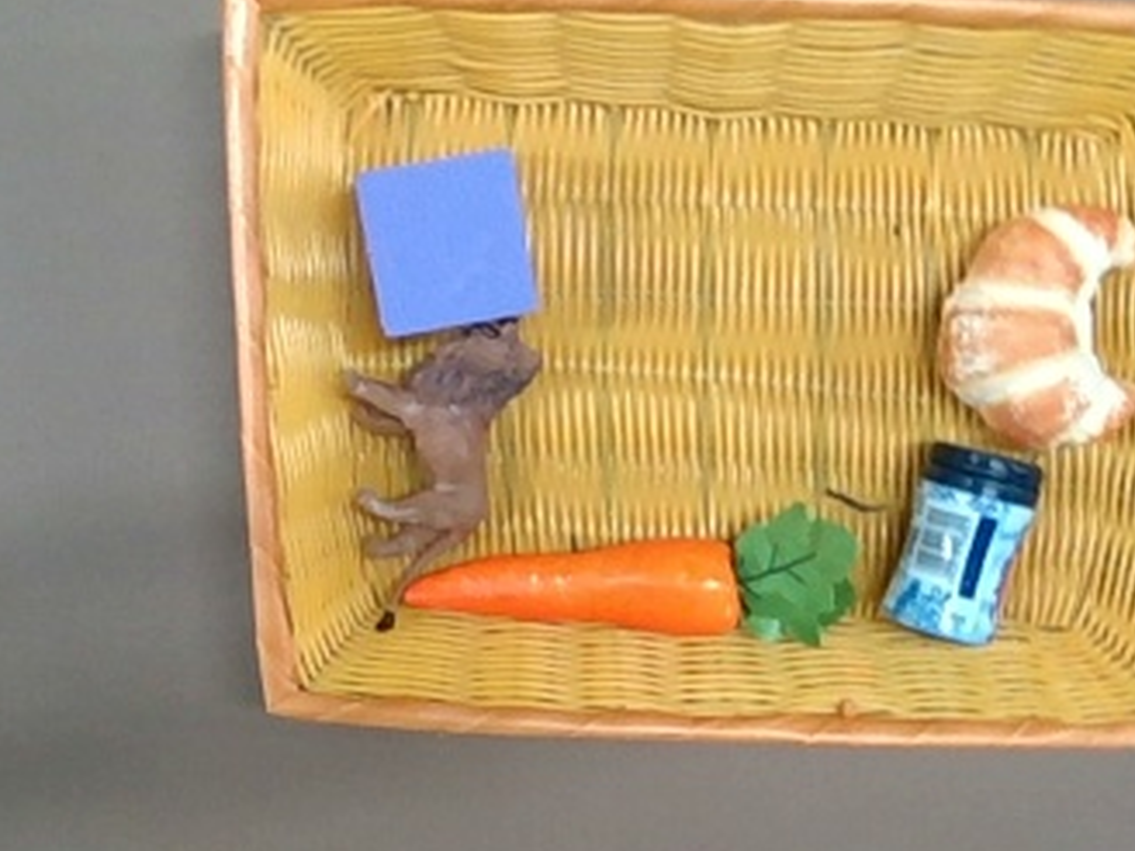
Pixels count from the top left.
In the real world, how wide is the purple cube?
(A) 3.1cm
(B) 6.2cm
(B) 6.2cm
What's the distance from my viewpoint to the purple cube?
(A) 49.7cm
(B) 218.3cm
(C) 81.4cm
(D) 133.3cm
(A) 49.7cm
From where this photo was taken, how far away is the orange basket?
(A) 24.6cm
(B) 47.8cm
(B) 47.8cm
